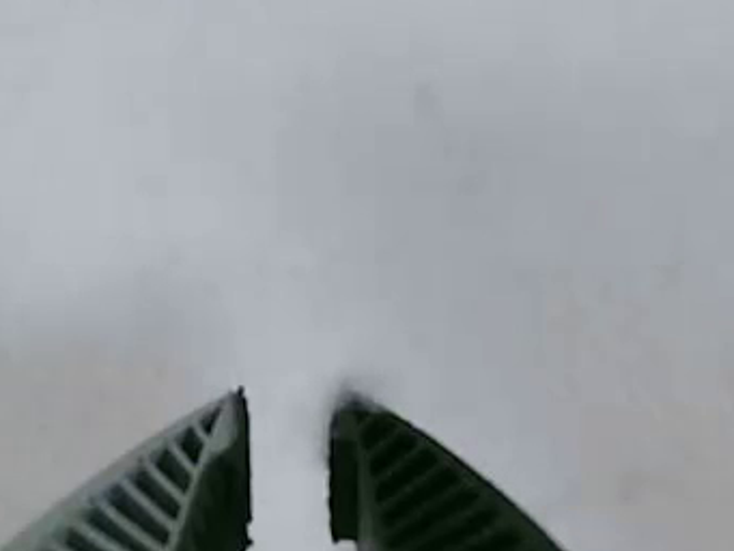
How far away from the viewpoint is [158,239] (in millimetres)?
169

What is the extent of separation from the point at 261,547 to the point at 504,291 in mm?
60

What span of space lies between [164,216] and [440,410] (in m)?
0.058

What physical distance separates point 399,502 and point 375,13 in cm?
10.8

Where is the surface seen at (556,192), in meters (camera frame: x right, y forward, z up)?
(0.034, 0.181, 0.015)

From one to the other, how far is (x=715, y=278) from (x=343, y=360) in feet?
0.225

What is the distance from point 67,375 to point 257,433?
33 mm

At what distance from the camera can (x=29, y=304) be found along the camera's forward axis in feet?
0.537

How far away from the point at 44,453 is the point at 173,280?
3.5 cm

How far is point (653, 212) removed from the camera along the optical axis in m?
0.183

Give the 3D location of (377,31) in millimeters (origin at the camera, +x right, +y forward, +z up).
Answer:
(2, 184, 46)

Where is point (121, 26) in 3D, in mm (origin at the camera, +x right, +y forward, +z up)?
(-46, 178, 47)

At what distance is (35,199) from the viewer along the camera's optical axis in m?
0.168

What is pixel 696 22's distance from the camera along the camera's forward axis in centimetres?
19.3

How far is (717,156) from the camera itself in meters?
0.187

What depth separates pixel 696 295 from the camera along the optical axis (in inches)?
7.09

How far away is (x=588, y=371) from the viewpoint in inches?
6.86

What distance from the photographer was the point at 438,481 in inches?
4.32
